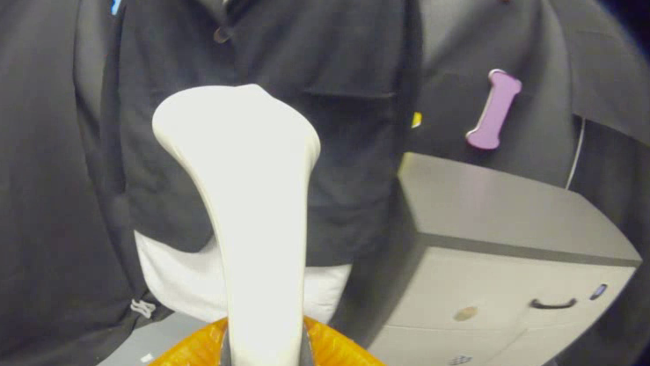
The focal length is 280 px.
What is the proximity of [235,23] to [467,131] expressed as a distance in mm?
776

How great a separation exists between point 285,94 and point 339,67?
0.07 m

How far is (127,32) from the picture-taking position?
261mm

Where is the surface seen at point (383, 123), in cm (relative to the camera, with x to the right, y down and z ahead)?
(7.1, -8.0, 32.2)

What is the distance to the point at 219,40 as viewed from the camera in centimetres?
27.6

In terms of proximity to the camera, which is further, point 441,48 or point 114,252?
point 114,252

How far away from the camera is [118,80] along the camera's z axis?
0.966ft

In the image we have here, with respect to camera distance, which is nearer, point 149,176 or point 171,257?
point 149,176

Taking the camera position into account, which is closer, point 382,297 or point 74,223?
point 382,297

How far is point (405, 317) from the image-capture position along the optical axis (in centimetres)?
31.0

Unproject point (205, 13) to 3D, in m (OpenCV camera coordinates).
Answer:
(-0.128, -0.243, 0.261)

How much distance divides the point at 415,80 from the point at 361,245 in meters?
0.26

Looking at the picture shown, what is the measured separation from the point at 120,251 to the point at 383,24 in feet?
4.25

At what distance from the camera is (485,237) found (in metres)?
0.27

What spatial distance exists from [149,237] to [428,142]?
0.78 meters

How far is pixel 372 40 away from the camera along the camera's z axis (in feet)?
0.97

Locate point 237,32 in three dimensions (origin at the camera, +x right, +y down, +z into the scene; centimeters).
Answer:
(-9.0, -20.4, 27.4)

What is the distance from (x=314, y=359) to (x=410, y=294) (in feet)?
0.78

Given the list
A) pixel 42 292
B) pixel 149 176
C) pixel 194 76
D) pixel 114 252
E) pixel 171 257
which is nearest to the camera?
pixel 194 76

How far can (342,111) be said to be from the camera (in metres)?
0.31

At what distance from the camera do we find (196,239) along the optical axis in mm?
354

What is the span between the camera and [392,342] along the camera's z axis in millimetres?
333

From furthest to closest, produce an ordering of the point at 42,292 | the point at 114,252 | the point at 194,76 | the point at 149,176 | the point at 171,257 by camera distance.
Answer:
the point at 114,252, the point at 42,292, the point at 171,257, the point at 149,176, the point at 194,76
